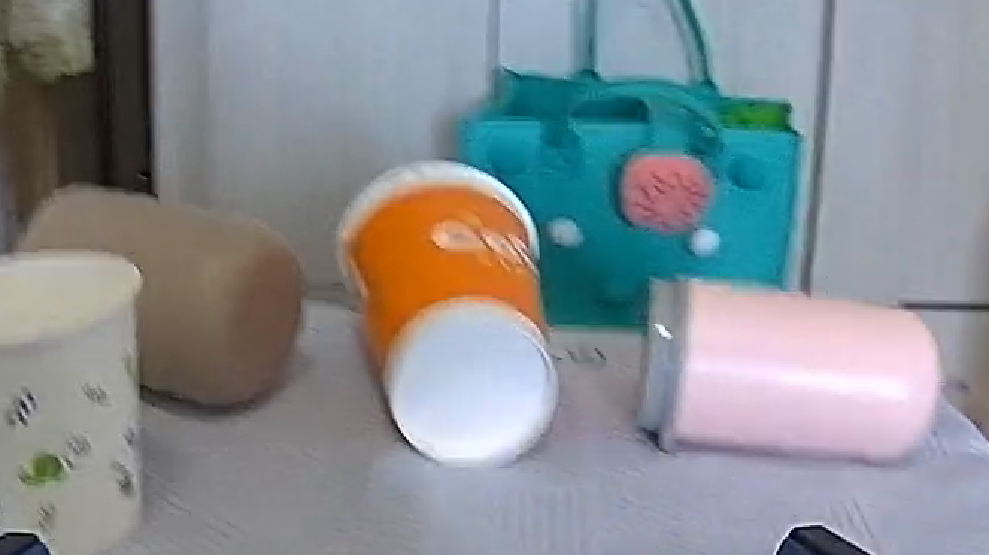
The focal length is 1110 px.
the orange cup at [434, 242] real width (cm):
6.7
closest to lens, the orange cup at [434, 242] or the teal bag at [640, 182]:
orange cup
